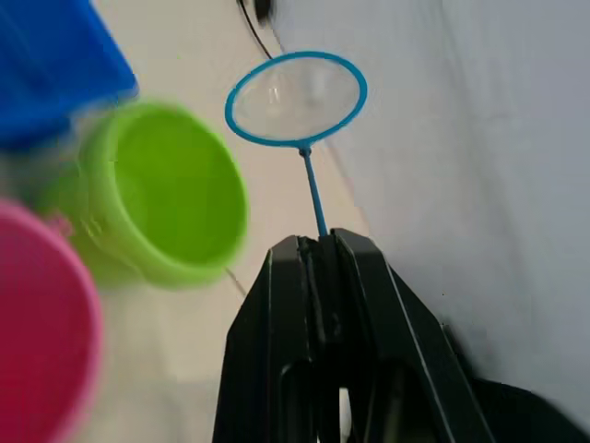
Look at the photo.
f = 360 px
Weighing the spot at pixel (79, 293) against the spot at pixel (525, 124) for camera distance, the nearer is the spot at pixel (79, 293).
The camera is separated from the spot at pixel (440, 160) by sixty-three centimetres.
From the viewpoint of this photo, the spot at pixel (354, 255) is seven centimetres away.
